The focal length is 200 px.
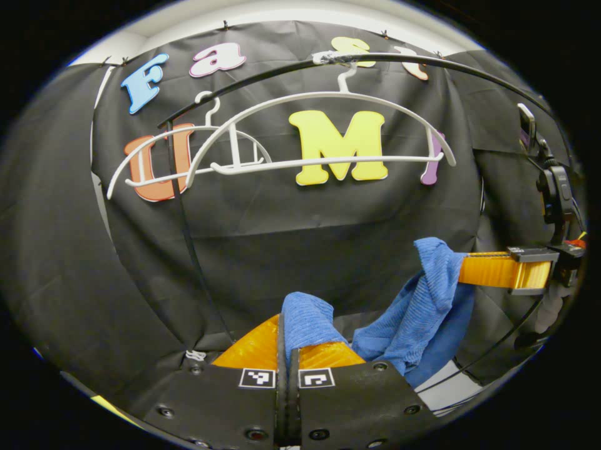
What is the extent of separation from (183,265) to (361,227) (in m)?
0.73

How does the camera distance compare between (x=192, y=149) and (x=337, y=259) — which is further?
(x=337, y=259)

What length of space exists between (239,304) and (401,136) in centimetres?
102.3

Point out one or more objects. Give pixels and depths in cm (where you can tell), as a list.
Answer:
- rail (390, 57)
- booth wall (277, 225): 69.6 cm
- cloth (418, 306)

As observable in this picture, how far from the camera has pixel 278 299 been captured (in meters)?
0.82

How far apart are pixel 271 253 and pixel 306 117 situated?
562 millimetres

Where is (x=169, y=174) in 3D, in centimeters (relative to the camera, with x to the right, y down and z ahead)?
(-45.6, -20.9, 57.6)

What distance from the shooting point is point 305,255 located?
757mm

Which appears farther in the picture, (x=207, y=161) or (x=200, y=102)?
(x=207, y=161)

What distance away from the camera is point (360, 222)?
0.72 m

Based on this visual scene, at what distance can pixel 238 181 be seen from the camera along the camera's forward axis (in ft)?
2.03

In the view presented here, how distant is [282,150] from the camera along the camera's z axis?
0.62 m

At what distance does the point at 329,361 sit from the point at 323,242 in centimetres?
67.6

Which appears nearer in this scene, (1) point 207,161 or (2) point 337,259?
(1) point 207,161

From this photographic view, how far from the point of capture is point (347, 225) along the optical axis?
72.8 centimetres

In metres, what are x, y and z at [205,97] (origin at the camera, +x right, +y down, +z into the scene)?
(-0.166, -0.264, 0.261)

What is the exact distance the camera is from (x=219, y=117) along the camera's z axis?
54.0 cm

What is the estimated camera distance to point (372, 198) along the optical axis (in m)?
0.69
